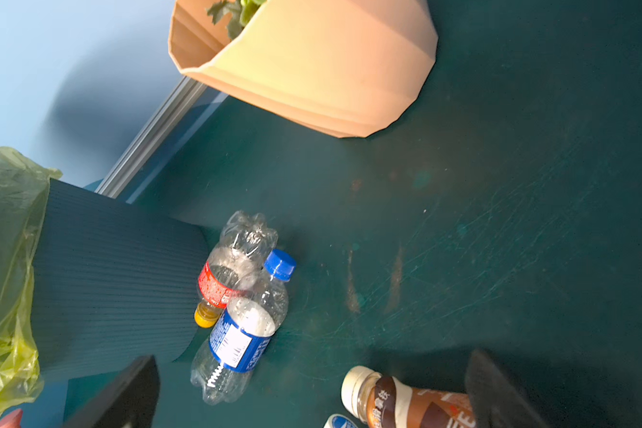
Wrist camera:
On which side of the brown bottle do the gripper's jaws appear in the photo, left or right? left
How should the gripper move sideways to get away from the peach flower pot at (329, 59): to the left or to the right? left
For the gripper to avoid the peach flower pot at (329, 59), is the correct image-space direction down or up? down
For the gripper to back away from the brown bottle, is the correct image-space direction up or down? up
